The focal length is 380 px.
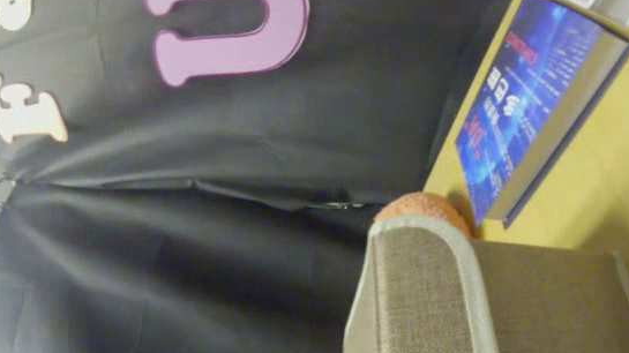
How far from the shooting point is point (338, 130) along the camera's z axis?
792 mm

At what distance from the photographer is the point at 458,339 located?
124mm

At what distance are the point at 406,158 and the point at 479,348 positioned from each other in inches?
28.12

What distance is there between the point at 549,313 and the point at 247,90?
2.332ft

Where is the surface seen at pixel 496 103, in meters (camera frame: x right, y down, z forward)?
(0.190, -0.102, 0.378)

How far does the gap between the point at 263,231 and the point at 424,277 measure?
72.0 cm

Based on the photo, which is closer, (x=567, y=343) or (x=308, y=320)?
(x=567, y=343)

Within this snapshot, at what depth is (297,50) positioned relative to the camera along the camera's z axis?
675 millimetres

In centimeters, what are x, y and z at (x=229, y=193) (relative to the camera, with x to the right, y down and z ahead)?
(-21.0, 3.8, 92.2)

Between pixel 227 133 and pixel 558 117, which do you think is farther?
pixel 227 133

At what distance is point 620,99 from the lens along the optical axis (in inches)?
8.62

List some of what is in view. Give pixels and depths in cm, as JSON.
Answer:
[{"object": "storage box", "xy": [574, 336], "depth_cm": 14.3}]

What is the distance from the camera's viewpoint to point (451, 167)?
584 mm

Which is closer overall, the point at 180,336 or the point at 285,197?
the point at 180,336

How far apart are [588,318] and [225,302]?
0.698m

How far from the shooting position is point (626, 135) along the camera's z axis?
21.0 centimetres

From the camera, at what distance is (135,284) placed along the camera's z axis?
77.7 cm

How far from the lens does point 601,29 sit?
0.678 feet
